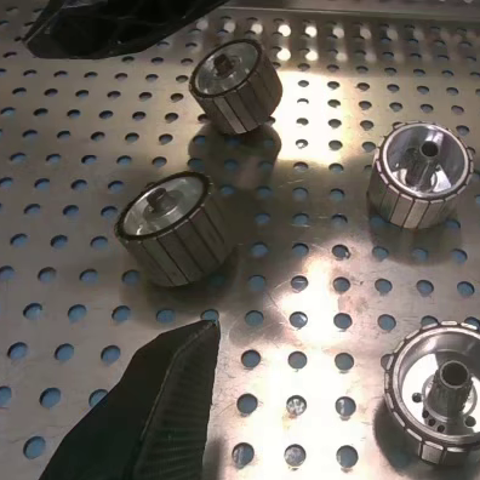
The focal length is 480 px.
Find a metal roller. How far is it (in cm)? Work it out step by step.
Location: (235, 85)
Opposite edges: (214, 51), (261, 122)
Span in the image = sqrt((261 - 214)^2 + (122 - 51)^2) = 85 px
True span ≈ 3.6 cm
Depth = focal length * true span / span in the image = 480 * 3.6 / 85 = 20.3 cm
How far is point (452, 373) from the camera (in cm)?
13.1
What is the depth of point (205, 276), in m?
0.17
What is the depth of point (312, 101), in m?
0.23
